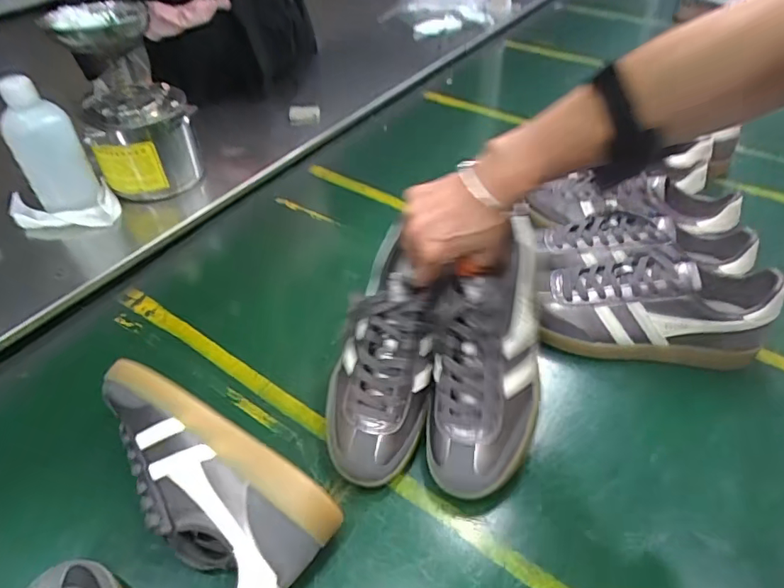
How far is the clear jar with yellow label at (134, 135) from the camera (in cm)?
74.4
